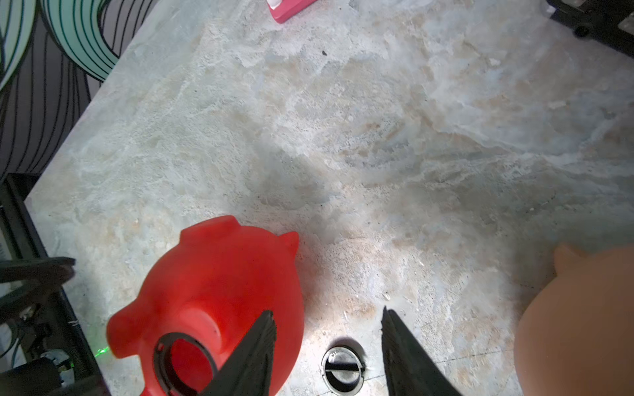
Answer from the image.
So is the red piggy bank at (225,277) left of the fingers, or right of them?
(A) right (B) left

(B) left

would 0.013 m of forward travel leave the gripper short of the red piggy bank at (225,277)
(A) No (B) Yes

(B) Yes

